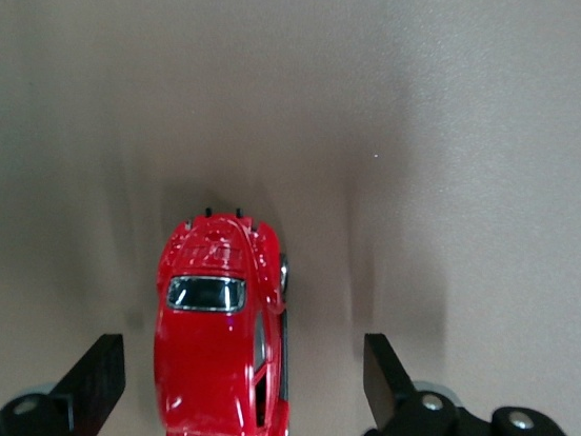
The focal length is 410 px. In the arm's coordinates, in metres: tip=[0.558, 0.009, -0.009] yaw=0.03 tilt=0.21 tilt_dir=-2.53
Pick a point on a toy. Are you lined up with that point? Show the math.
Toy: pixel (217, 337)
Where the gripper would land: (245, 342)
Gap right in the picture ~ 0.001 m
Gap up in the picture ~ 0.025 m
Picture right, in the arm's axes = (cos(yaw), sin(yaw)) = (cos(0.03), sin(0.03)) = (1.000, 0.030)
Picture up, in the arm's axes = (-sin(yaw), cos(yaw)) = (-0.030, 1.000)
Move = gap right * picture right + gap up * picture up = 0.001 * (1.000, 0.030) + 0.025 * (-0.030, 1.000) = (0.000, 0.025) m
Goal = tip + move = (0.558, 0.009) + (0.000, 0.025) = (0.558, 0.034) m
Distance to move = sqrt(0.000**2 + 0.025**2) = 0.025 m
Lined up (within 0.02 m)? 0.025 >= 0.02, so no
